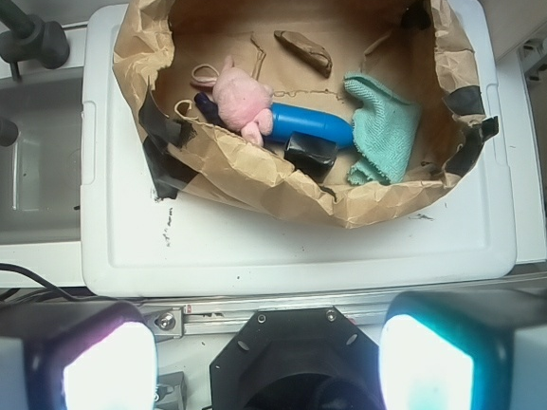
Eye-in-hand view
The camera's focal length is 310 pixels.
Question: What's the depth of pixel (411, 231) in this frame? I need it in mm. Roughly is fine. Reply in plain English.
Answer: The camera is 293 millimetres from pixel (411, 231).

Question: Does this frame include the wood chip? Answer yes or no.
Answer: Yes.

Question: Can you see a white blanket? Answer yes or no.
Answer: No.

